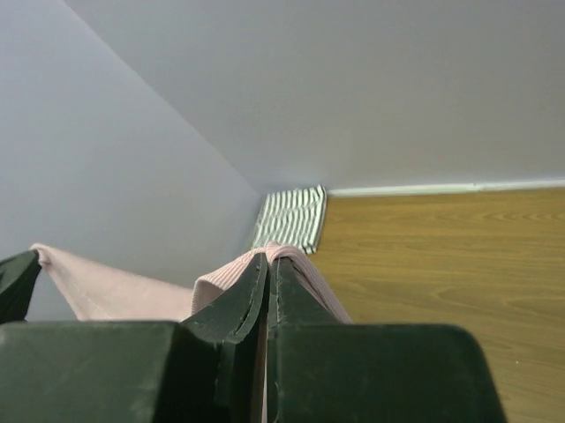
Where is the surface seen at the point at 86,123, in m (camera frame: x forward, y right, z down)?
(0.734, -0.421, -0.192)

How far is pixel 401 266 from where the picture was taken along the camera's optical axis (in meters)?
0.706

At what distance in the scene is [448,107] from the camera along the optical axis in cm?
59.8

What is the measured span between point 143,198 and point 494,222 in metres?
0.755

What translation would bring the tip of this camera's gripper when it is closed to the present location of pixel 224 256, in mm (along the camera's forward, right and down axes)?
(861, -167, 102)

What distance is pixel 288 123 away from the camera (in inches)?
31.28

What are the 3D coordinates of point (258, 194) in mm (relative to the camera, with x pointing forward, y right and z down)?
(1104, -82, -62)

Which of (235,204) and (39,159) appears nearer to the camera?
(39,159)

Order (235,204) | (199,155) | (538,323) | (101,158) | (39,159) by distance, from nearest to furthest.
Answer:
1. (538,323)
2. (39,159)
3. (101,158)
4. (199,155)
5. (235,204)

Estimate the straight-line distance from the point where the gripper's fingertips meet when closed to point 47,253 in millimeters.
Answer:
315

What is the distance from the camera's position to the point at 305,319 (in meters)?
0.078

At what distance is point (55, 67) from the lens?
27.15 inches

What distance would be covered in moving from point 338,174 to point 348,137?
0.492ft

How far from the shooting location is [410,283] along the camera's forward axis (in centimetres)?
67.4

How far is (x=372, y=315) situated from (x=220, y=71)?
1.929ft

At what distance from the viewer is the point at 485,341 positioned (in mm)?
545

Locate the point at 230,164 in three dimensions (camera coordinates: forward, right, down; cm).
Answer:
(102.8, -15.7, -14.6)

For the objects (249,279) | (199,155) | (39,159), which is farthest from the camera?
(199,155)

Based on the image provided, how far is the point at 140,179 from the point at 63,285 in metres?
0.524

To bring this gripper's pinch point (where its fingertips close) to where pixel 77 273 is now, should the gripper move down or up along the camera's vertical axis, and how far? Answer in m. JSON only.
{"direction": "down", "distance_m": 0.039}

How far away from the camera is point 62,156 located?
2.302 ft

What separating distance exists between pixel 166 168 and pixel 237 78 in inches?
11.60

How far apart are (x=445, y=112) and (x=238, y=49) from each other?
15.62 inches

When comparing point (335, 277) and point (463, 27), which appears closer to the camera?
point (463, 27)

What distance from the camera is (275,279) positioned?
0.107m

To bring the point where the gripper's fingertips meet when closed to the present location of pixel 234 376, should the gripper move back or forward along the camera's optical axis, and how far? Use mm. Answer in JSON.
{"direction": "back", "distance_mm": 95}

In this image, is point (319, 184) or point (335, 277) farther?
point (319, 184)
